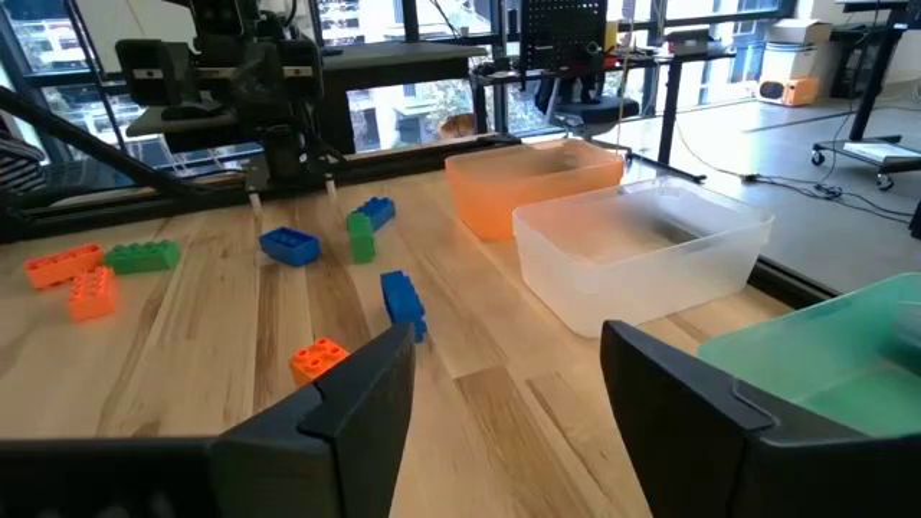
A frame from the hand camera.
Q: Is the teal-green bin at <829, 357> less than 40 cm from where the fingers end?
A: Yes.
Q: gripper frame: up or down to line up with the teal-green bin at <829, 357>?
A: Down.
